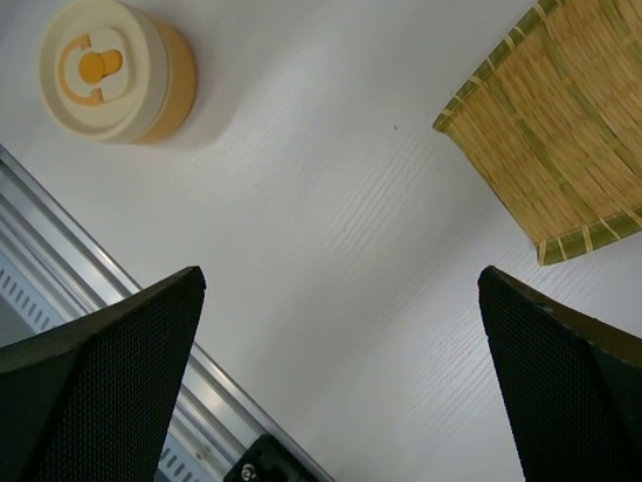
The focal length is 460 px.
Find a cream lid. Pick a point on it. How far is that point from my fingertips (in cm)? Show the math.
Where the fingertips would meet: pixel (338, 275), depth ≈ 14.9 cm
Cream lid: pixel (104, 71), depth ≈ 35.9 cm
Ahead = object depth − fingertip depth = 35.9 − 14.9 = 21.0 cm
Right of the fingertips ≈ -19.0 cm
Down from the fingertips ≈ -13.2 cm
Total distance = √(ahead² + right² + down²) = √(21.0² + (-19.0)² + (-13.2)²) = 31.2 cm
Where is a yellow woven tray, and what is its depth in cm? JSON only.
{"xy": [589, 118], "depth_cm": 31.1}
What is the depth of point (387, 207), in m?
0.368
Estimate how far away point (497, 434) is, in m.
0.357
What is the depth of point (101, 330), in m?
0.090
